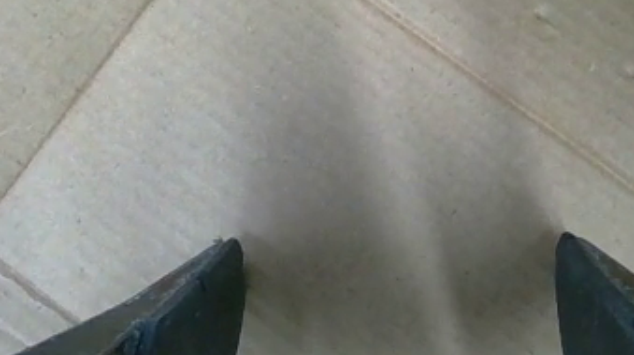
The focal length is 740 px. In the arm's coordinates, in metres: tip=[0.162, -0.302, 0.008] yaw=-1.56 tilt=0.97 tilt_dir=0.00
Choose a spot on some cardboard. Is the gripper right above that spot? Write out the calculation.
Cardboard: at (502, 0)
Going straight down, the gripper lands at: (396, 265)
Offset right in the image ≈ 0.023 m
Offset up in the image ≈ 0.056 m
Image right, in the arm's axes = (cos(yaw), sin(yaw)) = (cos(-1.56), sin(-1.56)) = (0.011, -1.000)
Image up, in the arm's axes = (-sin(yaw), cos(yaw)) = (1.000, 0.011)
Move = offset right × image right + offset up × image up = 0.023 × (0.011, -1.000) + 0.056 × (1.000, 0.011) = (0.056, -0.022) m
New position = tip + move = (0.162, -0.302) + (0.056, -0.022) = (0.218, -0.324) m
Distance to move = √(0.056² + (-0.022)²) = 0.060 m
Lined up (within 0.02 m)? 0.060 ≥ 0.02, so no
